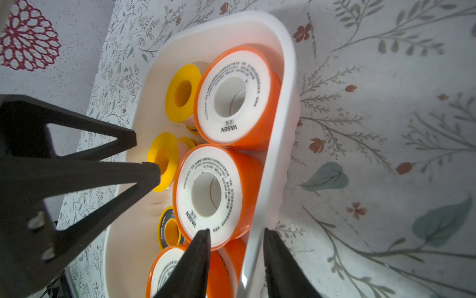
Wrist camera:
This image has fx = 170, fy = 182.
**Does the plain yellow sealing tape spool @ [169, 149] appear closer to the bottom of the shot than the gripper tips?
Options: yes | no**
no

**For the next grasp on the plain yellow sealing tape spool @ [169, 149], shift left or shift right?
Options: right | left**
left

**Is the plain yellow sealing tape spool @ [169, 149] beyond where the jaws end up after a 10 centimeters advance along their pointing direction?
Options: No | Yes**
No

